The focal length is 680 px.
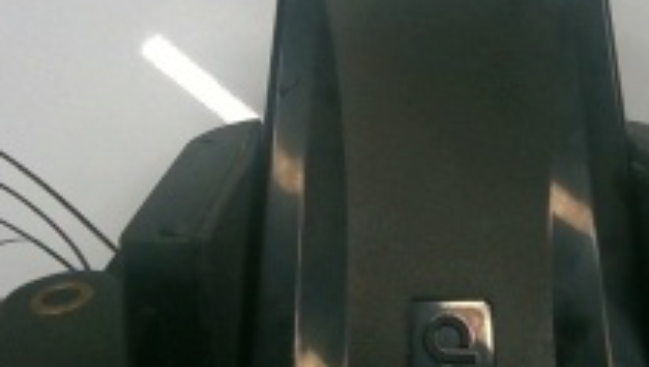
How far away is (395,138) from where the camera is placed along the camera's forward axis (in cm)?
8.6

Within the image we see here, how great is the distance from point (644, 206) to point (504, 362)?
0.091ft

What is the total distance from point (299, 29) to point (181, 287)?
4.2 cm

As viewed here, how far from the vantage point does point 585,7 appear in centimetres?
9.4

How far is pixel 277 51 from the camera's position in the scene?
9.5 cm

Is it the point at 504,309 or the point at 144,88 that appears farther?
the point at 144,88

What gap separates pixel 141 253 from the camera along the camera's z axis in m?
0.071

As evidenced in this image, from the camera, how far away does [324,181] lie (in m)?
0.085

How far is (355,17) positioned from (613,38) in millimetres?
37

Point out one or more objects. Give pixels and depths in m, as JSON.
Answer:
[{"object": "black whiteboard eraser", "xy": [442, 228], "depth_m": 0.080}]

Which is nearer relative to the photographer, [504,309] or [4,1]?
[504,309]

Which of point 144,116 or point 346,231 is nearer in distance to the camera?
point 346,231

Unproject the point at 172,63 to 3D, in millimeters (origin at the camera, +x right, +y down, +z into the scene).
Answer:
(-30, -24, 139)

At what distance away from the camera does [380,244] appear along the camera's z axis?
8.0 centimetres

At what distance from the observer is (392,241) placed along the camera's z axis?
0.263ft

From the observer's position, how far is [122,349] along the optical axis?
2.46 inches

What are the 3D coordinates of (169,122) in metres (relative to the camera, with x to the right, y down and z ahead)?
(-0.030, -0.012, 0.134)
